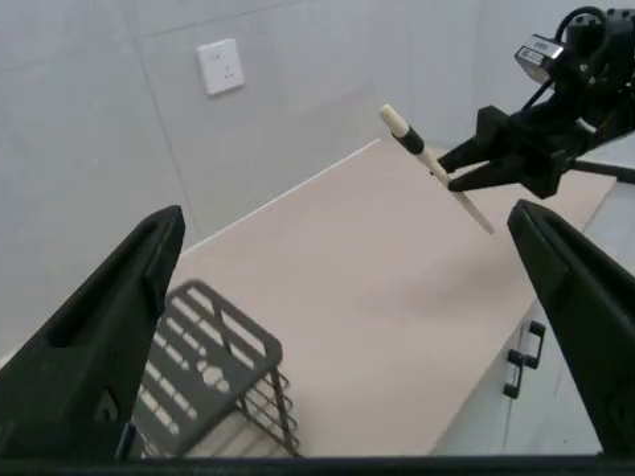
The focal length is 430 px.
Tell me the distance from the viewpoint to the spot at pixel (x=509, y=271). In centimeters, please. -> 72.6 cm
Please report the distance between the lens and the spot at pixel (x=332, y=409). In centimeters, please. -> 53.0 cm
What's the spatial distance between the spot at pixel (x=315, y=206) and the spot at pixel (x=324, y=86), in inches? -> 12.1 in
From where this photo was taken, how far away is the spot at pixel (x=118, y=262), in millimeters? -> 100 mm
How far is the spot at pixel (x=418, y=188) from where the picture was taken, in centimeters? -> 105.4 cm
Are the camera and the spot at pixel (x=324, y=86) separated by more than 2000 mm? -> no
